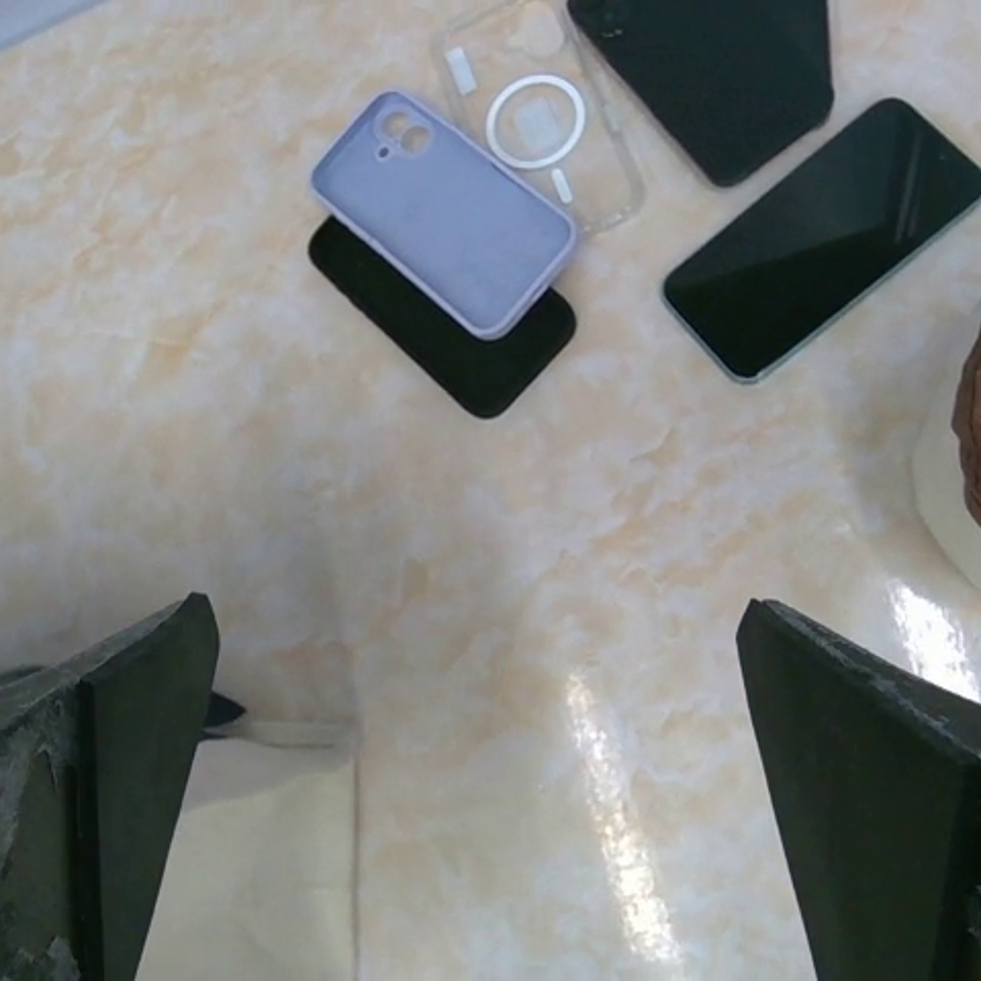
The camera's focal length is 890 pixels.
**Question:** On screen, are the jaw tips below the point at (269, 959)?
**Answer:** No.

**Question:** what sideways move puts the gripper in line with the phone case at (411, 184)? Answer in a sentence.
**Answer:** The lateral offset of the phone case at (411, 184) from the gripper fingertips is 4 cm left.

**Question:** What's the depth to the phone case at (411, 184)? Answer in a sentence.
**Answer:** The camera is separated from the phone case at (411, 184) by 47 cm.

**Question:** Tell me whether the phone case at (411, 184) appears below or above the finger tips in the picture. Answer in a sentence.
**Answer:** In the picture, the phone case at (411, 184) is above the finger tips.

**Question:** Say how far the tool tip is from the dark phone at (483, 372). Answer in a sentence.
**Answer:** The separation between the fingertips and the dark phone at (483, 372) measures 32 cm.

